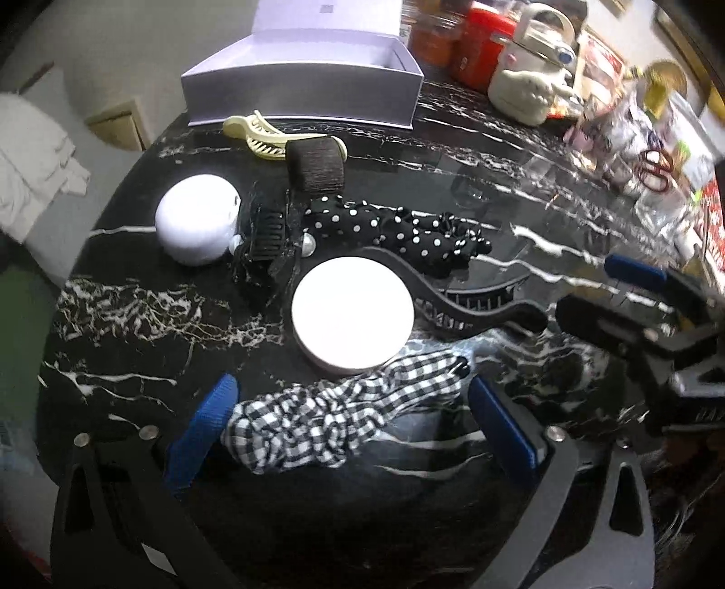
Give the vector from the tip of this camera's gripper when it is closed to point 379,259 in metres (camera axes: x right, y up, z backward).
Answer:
(0.012, 0.050, -0.001)

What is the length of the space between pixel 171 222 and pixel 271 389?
9.3 cm

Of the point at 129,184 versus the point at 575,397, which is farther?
the point at 129,184

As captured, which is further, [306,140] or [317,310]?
[306,140]

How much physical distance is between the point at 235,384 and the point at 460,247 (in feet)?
0.416

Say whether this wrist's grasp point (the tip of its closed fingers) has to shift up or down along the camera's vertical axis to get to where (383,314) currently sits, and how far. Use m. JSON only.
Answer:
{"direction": "up", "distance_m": 0.025}

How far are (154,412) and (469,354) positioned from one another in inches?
6.33

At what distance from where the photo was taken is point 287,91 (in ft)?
0.639

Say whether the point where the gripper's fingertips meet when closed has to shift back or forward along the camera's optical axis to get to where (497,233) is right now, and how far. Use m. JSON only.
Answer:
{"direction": "forward", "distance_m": 0.044}

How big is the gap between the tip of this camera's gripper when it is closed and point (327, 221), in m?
0.070

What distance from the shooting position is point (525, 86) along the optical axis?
8.90 inches

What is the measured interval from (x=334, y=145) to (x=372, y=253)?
6.4 centimetres

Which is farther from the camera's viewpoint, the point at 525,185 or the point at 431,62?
the point at 431,62

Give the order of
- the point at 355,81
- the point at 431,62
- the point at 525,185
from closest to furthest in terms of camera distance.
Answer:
the point at 355,81 → the point at 525,185 → the point at 431,62

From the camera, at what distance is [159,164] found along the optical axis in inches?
7.13

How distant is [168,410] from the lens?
10.1cm

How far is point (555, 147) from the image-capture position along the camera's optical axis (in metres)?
0.285

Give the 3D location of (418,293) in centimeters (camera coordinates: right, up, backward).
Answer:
(3.0, -0.1, -12.6)

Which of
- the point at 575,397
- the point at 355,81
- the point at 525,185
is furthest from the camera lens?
the point at 525,185

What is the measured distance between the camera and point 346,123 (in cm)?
22.2

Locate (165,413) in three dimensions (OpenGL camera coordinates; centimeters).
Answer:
(-9.0, -5.8, -10.0)

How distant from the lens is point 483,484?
9.9 cm

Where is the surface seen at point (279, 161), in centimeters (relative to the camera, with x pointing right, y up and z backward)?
(-5.5, 9.6, -18.6)

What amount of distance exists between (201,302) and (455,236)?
0.452ft

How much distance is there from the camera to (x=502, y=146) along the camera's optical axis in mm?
245

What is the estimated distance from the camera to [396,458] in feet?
0.344

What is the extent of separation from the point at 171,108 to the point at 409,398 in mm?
904
